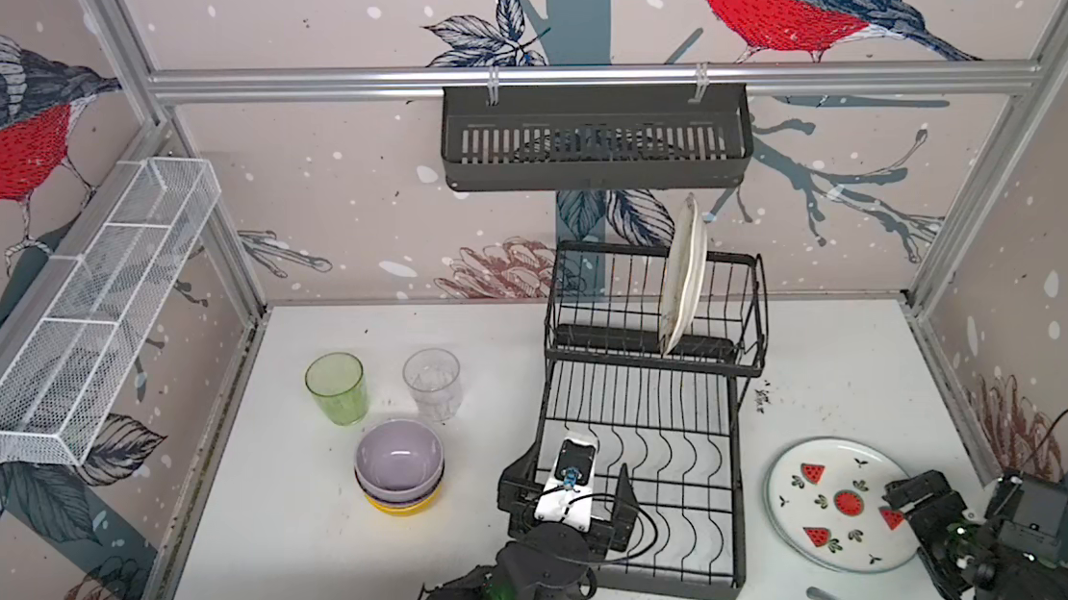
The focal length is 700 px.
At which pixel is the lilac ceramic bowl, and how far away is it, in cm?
(401, 462), 95.2 cm
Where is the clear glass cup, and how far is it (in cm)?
(432, 374), 108.5 cm
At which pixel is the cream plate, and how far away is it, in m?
(684, 286), 0.766 m
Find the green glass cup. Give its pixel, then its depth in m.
(336, 380), 1.027 m
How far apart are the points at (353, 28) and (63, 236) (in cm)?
43.6
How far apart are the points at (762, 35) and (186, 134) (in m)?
0.823
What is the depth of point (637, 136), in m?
1.081
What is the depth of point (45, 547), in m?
0.785
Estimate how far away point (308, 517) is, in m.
0.974
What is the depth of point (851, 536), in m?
0.927
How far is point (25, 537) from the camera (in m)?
0.753
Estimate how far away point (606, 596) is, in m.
0.895
